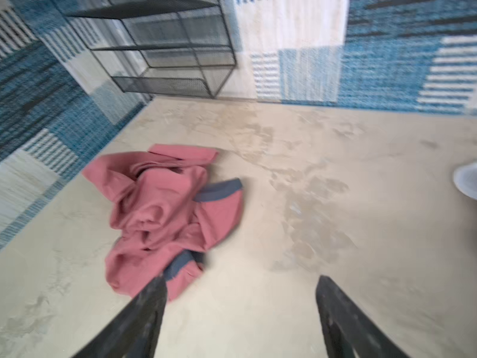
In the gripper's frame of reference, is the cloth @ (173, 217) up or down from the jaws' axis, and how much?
11.0 cm down
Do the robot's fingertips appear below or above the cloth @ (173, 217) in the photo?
below
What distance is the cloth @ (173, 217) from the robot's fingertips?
24.9 cm
